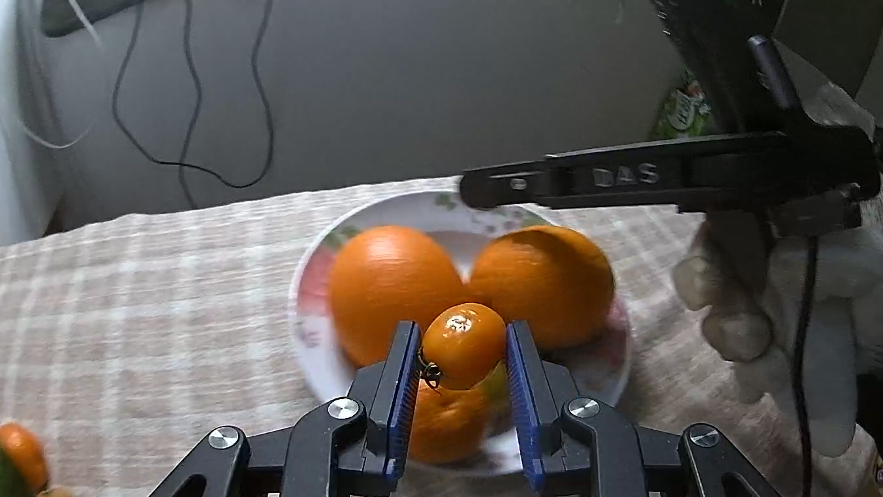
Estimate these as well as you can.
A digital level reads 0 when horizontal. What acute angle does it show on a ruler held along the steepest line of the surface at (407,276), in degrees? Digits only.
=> 16
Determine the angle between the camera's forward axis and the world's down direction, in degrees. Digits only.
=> 47
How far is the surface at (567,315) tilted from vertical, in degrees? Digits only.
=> 21
